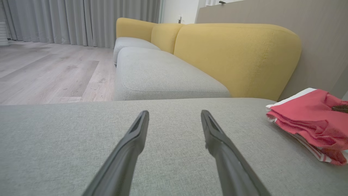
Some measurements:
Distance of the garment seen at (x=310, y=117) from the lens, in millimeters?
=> It's roughly 260 millimeters from the lens.
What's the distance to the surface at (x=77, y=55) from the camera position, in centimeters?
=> Approximately 204.7 centimeters.
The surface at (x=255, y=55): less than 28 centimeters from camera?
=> no
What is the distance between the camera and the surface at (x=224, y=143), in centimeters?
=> That's 7.3 centimeters.
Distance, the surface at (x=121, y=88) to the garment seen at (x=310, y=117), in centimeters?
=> I'd say 57.6 centimeters.
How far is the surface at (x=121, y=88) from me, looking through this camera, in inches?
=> 21.3 inches or so.
